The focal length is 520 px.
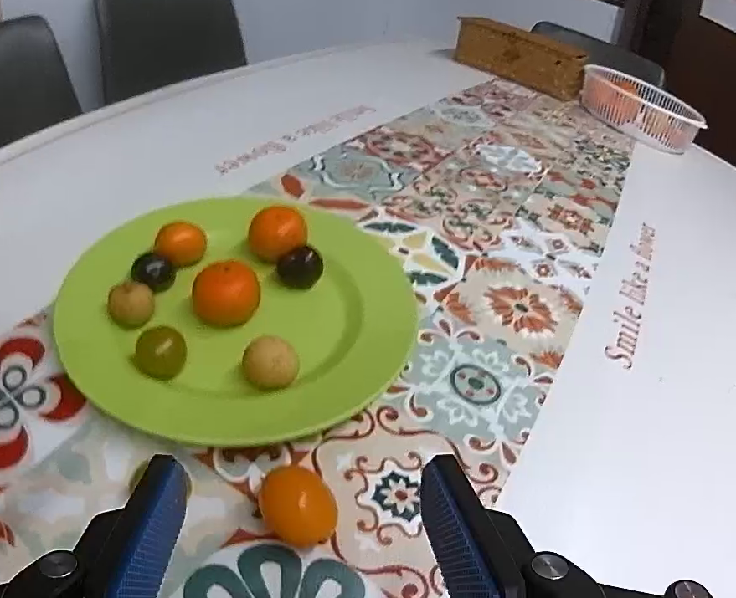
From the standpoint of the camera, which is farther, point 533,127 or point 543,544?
point 533,127

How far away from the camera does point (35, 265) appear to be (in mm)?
319

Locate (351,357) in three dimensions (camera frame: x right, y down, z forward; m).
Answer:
(-0.009, 0.032, 0.280)

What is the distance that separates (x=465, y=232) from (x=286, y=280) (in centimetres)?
17.6

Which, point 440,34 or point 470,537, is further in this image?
point 440,34

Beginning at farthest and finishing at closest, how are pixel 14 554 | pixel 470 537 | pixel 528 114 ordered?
pixel 528 114
pixel 14 554
pixel 470 537

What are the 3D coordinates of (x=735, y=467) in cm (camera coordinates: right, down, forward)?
(25.7, 10.9, 27.4)

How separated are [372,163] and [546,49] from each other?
59.0cm

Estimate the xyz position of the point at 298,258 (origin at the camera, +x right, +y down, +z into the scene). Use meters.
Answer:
(-0.043, -0.025, 0.319)

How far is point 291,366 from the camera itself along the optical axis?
257mm

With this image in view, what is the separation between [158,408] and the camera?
0.228m

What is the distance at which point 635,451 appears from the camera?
27.6cm

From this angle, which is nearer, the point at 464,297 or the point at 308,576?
the point at 308,576

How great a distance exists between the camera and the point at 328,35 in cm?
160.1

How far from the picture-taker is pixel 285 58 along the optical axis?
80.7 centimetres

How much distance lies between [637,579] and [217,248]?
0.334 meters

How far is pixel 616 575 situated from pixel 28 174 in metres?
0.573

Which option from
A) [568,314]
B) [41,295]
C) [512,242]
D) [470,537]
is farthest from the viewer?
[512,242]

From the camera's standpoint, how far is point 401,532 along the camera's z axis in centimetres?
21.9

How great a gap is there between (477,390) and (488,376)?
0.014 m

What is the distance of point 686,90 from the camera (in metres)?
1.809

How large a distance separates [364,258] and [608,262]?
0.243m

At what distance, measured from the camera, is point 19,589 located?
5.9cm
